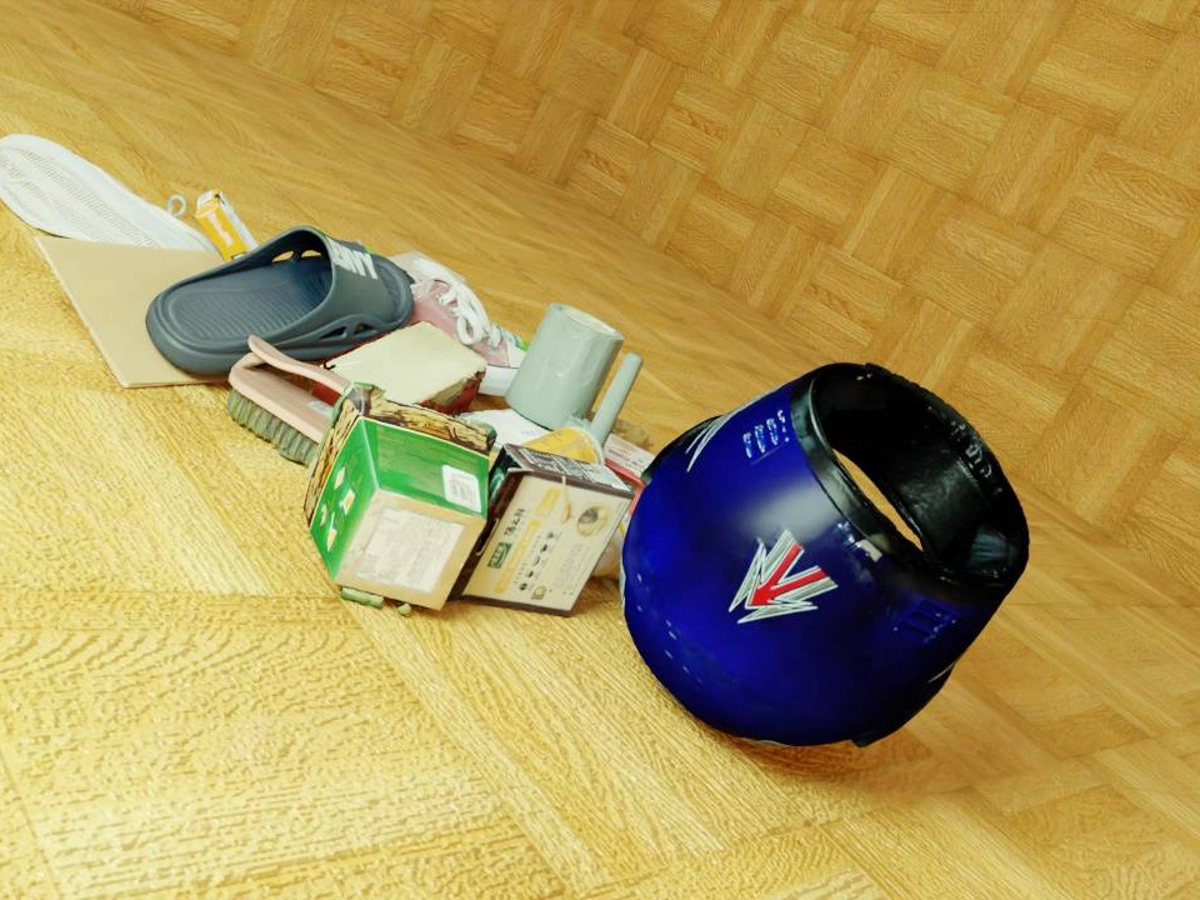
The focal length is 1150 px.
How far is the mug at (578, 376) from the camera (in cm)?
109.1
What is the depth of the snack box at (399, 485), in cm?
77.6
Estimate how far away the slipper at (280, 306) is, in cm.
98.5
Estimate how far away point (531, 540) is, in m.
0.81
